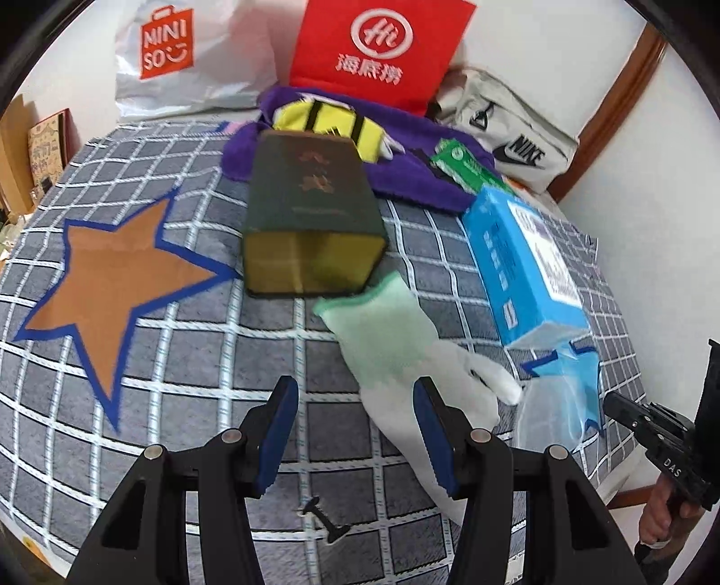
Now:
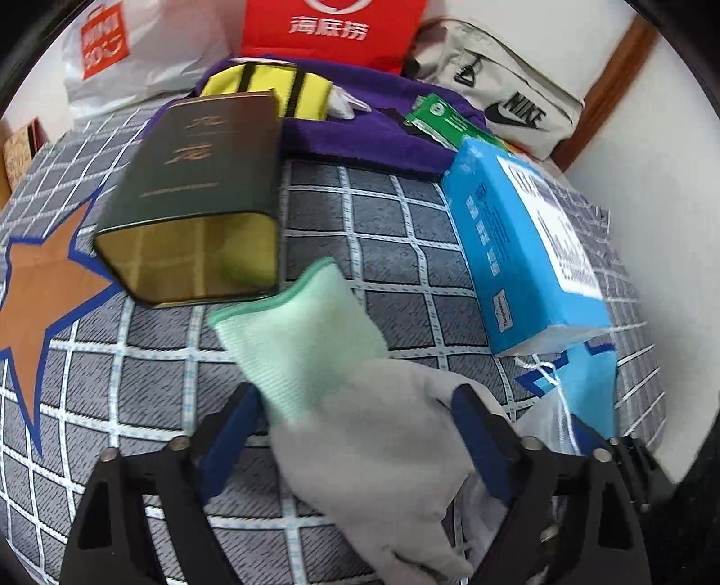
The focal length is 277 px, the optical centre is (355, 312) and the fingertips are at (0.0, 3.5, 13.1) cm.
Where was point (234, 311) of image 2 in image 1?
[332, 303]
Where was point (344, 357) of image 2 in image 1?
[414, 341]
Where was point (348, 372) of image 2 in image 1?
[417, 351]
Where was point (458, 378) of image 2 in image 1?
[485, 359]
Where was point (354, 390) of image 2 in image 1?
[422, 361]
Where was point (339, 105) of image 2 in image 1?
[383, 147]
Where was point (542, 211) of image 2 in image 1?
[538, 244]
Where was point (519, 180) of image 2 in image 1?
[522, 220]
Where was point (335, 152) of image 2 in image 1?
[388, 190]
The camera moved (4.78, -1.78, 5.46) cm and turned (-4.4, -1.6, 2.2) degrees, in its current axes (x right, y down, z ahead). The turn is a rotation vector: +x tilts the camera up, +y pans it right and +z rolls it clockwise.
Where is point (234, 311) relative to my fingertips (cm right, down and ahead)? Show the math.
In image 1: (332, 303)
Lens distortion: too large to triangulate
Depth ≈ 11.8 cm
Right of the camera ≈ -5.5 cm
Down from the camera ≈ -0.1 cm
Offset = (right, down, depth) − fingertips = (-5.5, -0.1, 11.8) − (0.0, 3.5, 13.1) = (-5.5, -3.6, -1.3) cm
Between the fingers? no
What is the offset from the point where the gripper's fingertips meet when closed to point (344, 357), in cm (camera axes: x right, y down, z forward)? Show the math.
In image 1: (414, 341)
Lens distortion: small
Corrected for the turn = (414, 341) rotated by (4.4, 1.6, -2.2) degrees = (423, 317)
Shift in x = 423 − 344 = 79 px
Pixels from centre = 423 − 355 = 68 px
Depth = (focal length × move right − pixels from centre × move ahead) ÷ shift = (277 × 4.78 − 68 × 5.46) ÷ 79 = (1324.06 − 371.28) ÷ 79 = 952.78 ÷ 79 = 12.1 cm
Right of the camera = (x − centre x) × depth ÷ focal length = (344 − 355) × 12.1 ÷ 277 = -0.5 cm
Down from the camera = (y − centre y) × depth ÷ focal length = (357 − 312) × 12.1 ÷ 277 = 2.0 cm
Offset = (right, down, depth) − fingertips = (-0.5, 2.0, 12.1) − (0.0, 3.5, 13.1) = (-0.5, -1.5, -1.0) cm
Between the fingers? maybe
